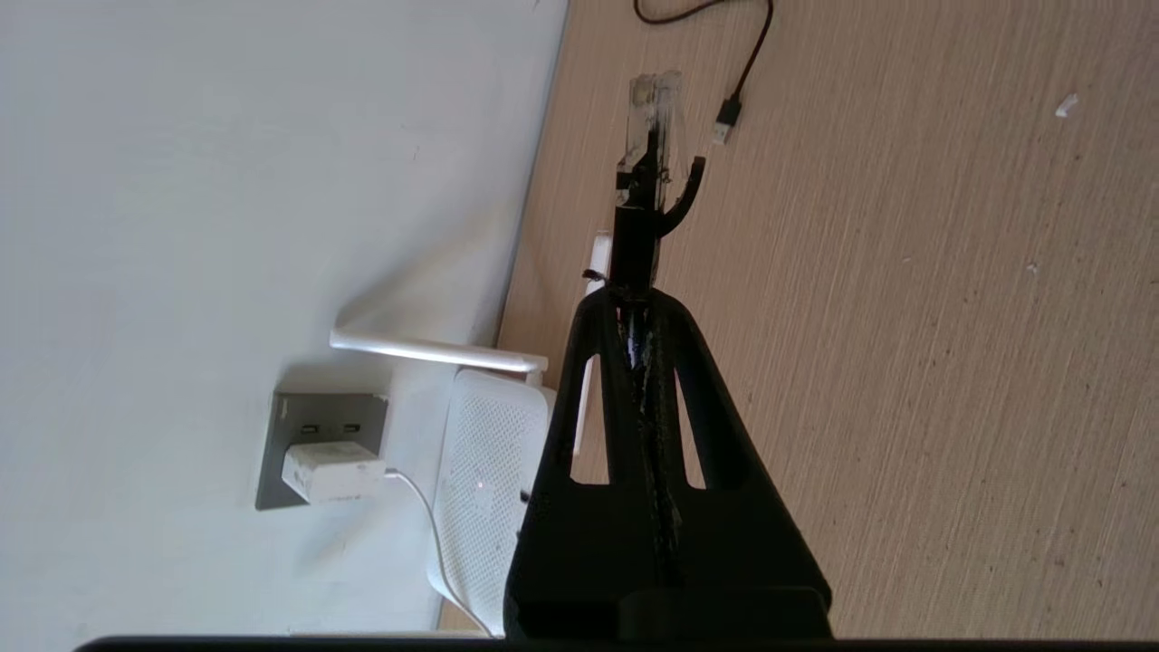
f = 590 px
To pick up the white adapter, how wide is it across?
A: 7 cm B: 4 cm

B

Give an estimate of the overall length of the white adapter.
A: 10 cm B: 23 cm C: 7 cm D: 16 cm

C

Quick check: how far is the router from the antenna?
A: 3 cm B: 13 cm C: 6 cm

B

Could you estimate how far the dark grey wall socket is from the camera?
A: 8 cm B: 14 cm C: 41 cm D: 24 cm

C

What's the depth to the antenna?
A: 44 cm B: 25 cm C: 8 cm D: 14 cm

A

